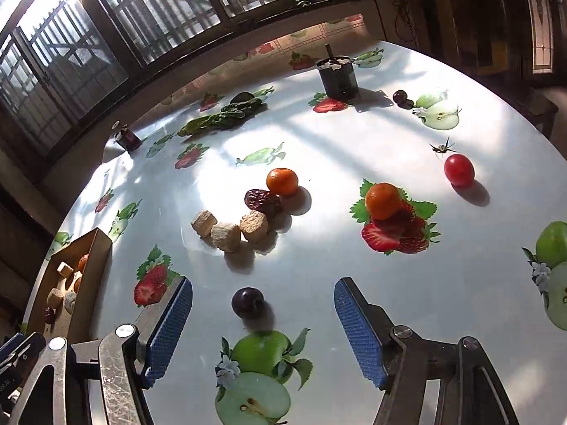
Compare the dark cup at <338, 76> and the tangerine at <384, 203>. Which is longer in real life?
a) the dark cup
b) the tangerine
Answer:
a
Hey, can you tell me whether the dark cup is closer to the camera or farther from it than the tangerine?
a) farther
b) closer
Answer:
a
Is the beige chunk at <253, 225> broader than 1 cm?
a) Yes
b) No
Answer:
a
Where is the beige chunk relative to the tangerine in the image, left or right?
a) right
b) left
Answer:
b
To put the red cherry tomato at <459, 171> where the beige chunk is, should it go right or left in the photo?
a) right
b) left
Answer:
b
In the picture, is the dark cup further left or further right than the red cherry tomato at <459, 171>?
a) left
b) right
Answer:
a
